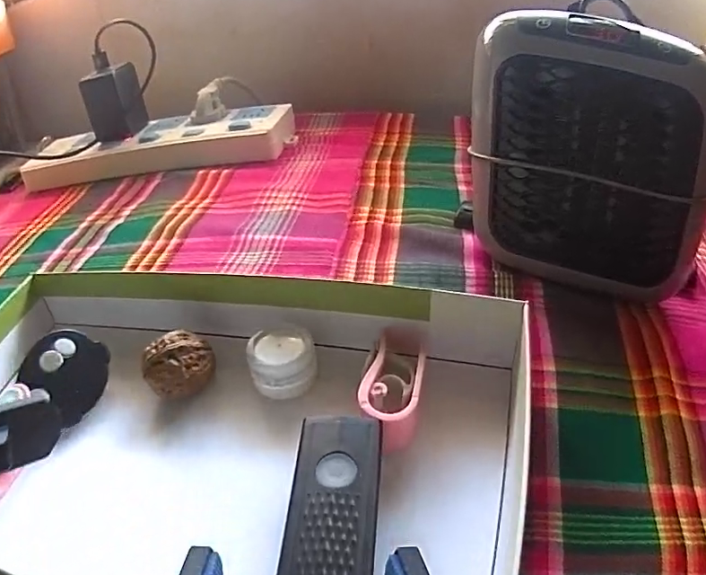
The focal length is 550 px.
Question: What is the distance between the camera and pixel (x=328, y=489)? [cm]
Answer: Close to 15.4cm.

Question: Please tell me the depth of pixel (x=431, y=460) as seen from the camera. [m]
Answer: The camera is 0.187m from pixel (x=431, y=460).

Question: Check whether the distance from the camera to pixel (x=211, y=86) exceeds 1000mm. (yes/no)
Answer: no

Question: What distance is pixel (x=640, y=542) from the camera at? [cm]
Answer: Estimated at 15.4cm.

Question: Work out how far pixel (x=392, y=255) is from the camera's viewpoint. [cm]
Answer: The camera is 29.9cm from pixel (x=392, y=255).

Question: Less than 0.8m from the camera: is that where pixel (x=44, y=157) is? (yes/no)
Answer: yes

